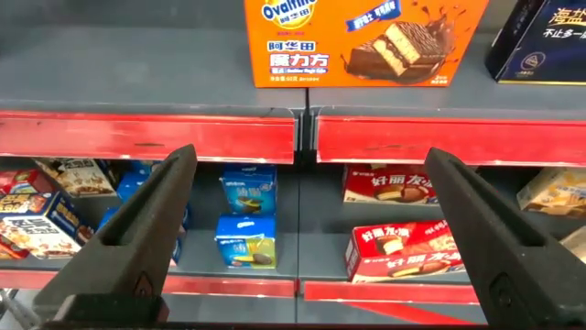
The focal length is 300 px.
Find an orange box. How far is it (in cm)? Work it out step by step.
Pixel: (326, 42)
Opposite edges: (249, 43), (468, 43)
Span in the image = 468 − 249 = 219 px
Physical span ≈ 17.1 cm
Depth = focal length × physical span / span in the image = 300 × 17.1 / 219 = 23.4 cm
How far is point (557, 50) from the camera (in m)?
0.239
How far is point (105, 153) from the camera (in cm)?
26.8
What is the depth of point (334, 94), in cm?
25.9
